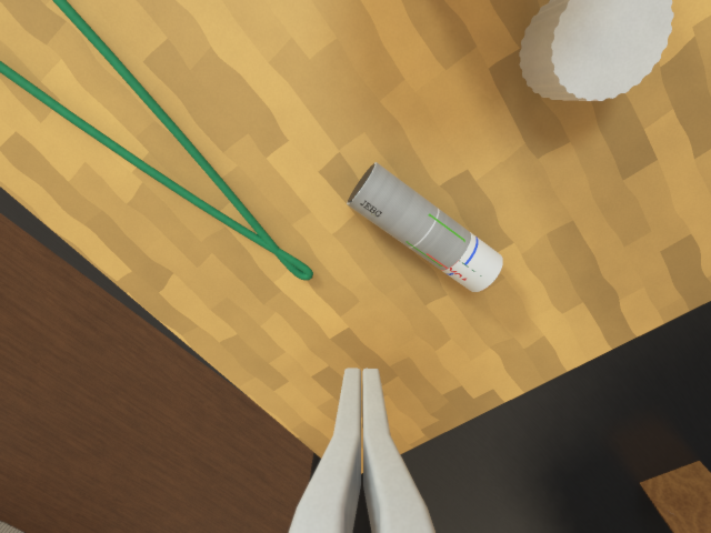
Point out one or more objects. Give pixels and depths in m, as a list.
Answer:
- cube (682, 498): 0.224 m
- cap (593, 47): 0.115 m
- battery (424, 229): 0.148 m

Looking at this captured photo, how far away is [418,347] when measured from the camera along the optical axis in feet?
0.653

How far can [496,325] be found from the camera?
0.192 m

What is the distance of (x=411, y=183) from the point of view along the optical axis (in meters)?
0.161

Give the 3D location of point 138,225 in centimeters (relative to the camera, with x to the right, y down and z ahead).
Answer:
(-10.2, -1.9, 17.3)

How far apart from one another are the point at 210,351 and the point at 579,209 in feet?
0.652

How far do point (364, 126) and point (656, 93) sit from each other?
115mm

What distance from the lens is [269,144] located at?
15.6 centimetres

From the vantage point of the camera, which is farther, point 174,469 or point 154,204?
point 174,469

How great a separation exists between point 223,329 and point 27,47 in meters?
0.143

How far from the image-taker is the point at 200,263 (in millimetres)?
181

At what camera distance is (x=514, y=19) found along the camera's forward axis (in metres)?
0.135

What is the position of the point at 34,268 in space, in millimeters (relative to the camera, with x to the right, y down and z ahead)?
(-893, 5, 1023)

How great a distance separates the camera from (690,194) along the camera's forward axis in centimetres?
16.1

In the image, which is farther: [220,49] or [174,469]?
[174,469]

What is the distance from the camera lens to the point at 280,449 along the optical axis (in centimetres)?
131.2

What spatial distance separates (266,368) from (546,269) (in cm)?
15.6

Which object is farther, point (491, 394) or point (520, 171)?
point (491, 394)
